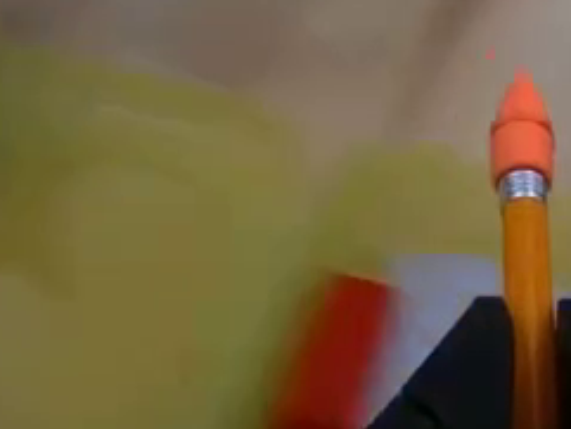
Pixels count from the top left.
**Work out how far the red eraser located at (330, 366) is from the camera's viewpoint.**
Around 199 mm

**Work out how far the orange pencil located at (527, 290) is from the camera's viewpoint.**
Around 97 mm

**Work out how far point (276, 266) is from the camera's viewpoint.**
Around 227 mm

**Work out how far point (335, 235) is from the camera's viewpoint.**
Around 236 mm

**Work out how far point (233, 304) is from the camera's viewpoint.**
Around 217 mm

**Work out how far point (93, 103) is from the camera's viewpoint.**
Around 258 mm

